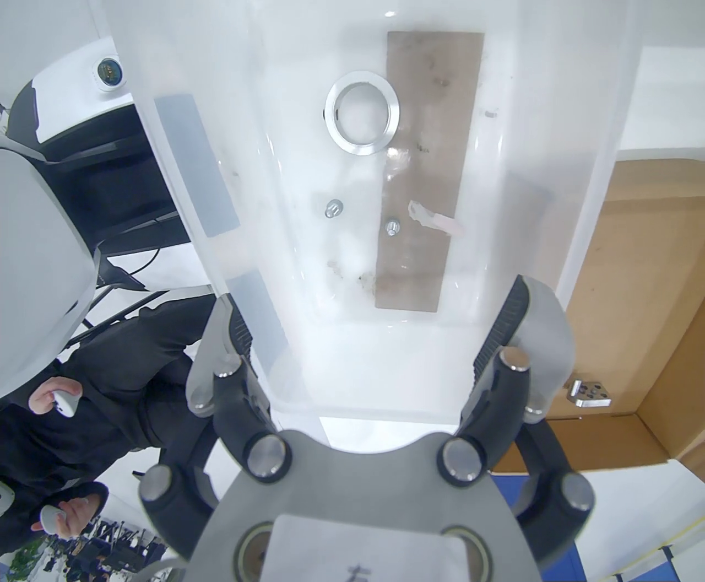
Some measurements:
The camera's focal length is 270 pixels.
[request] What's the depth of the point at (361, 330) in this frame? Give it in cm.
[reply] 28.9 centimetres
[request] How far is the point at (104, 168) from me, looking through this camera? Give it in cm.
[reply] 52.8 centimetres
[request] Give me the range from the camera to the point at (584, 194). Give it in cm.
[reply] 11.3 centimetres
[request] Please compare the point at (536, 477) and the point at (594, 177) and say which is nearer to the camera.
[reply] The point at (536, 477)
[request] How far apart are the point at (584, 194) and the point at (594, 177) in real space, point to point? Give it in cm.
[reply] 0.8 centimetres
